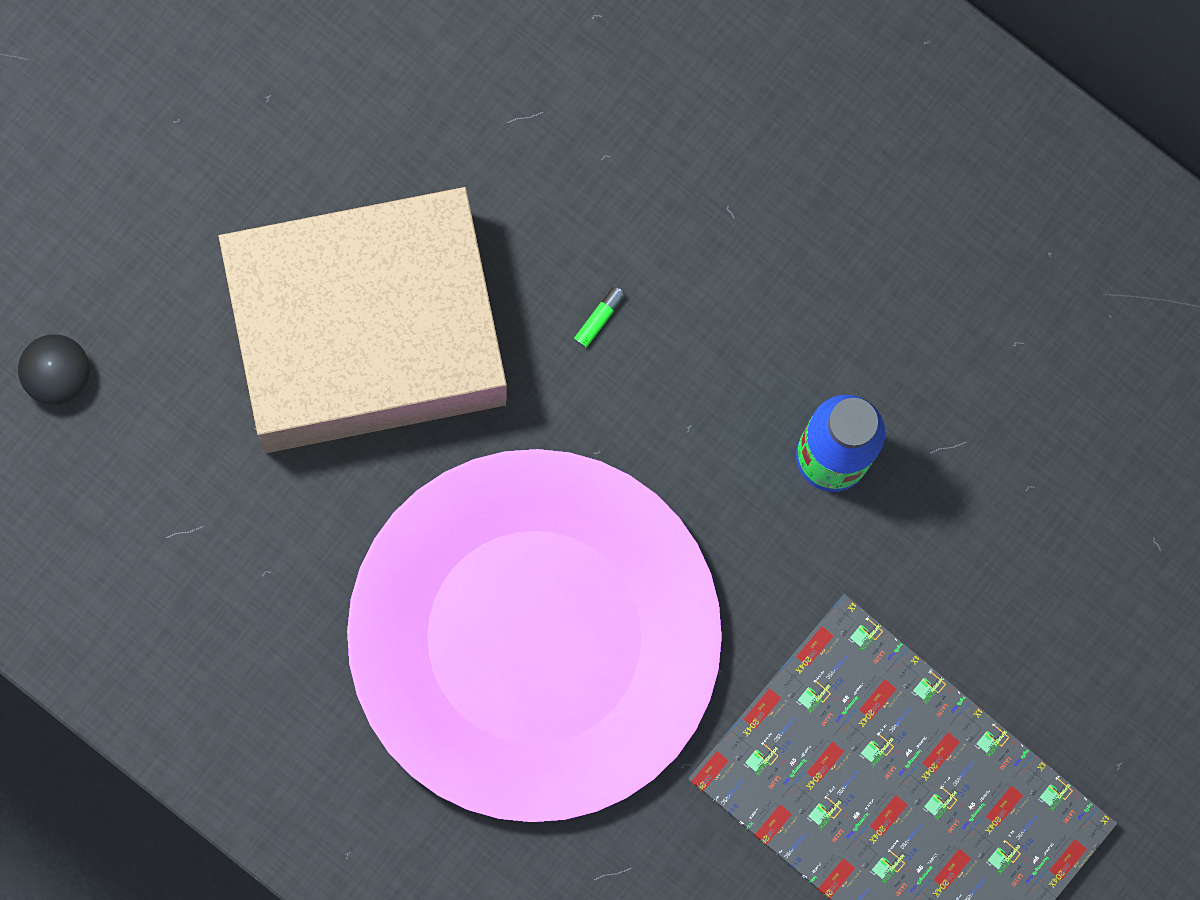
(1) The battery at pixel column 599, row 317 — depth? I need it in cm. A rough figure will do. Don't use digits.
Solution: Two hundred thirty-seven centimetres.
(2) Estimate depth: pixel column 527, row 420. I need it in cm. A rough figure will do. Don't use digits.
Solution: Two hundred thirty-seven centimetres.
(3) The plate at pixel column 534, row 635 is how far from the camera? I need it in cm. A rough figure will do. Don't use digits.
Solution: Two hundred thirty-four centimetres.
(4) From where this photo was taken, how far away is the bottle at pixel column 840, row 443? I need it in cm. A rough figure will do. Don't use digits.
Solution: Two hundred twenty-four centimetres.
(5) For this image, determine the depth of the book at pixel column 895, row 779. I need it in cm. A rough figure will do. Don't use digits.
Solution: Two hundred thirty-two centimetres.
